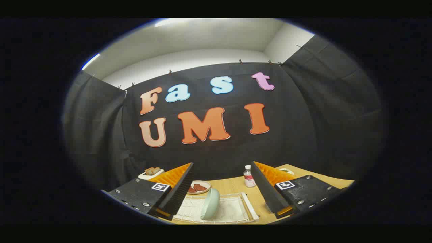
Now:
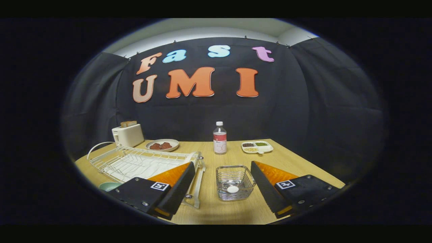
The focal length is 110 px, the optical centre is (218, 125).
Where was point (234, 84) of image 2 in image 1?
[246, 123]
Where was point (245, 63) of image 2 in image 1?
[250, 96]
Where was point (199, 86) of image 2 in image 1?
[214, 129]
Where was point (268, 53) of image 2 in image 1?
[267, 79]
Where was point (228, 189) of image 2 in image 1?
hidden
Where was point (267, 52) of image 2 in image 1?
[266, 78]
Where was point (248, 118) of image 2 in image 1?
[264, 152]
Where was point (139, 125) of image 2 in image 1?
[163, 171]
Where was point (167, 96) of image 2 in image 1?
[183, 141]
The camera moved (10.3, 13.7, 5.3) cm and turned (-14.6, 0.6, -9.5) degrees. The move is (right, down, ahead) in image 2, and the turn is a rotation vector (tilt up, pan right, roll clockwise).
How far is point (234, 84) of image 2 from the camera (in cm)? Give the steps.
In image 1: (246, 123)
Lens distortion: too large to triangulate
Depth by eye: about 72.0 cm
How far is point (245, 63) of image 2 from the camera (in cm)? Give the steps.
In image 1: (250, 96)
Lens distortion: too large to triangulate
Depth by eye: about 70.5 cm
